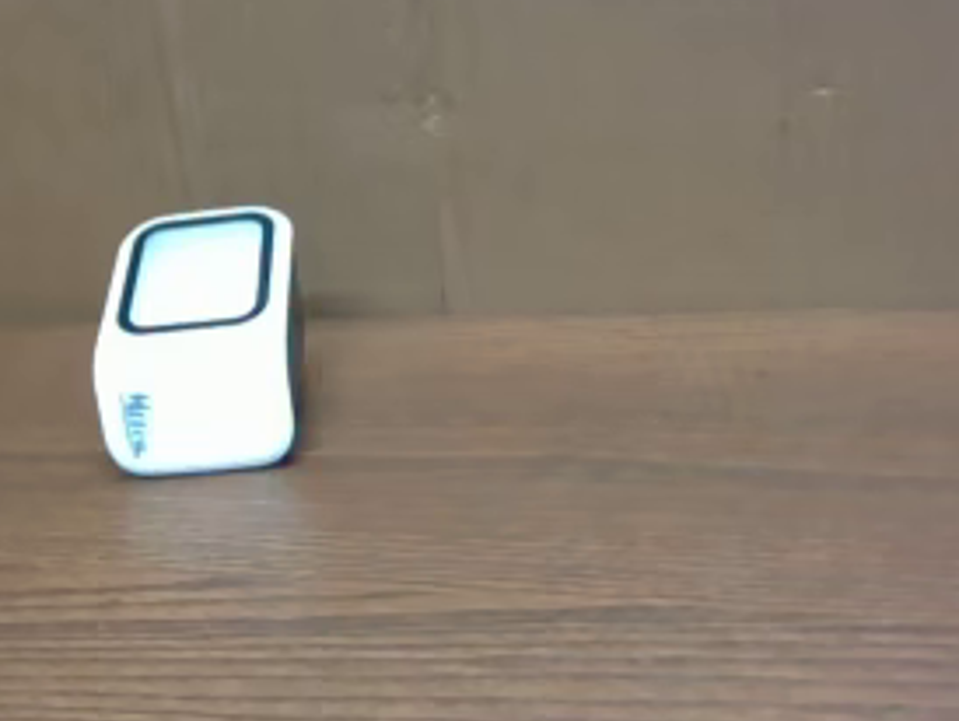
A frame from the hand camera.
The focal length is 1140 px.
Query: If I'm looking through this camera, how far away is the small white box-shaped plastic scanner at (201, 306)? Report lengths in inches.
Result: 20.8
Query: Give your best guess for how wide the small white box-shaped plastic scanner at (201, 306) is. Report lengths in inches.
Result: 3.6
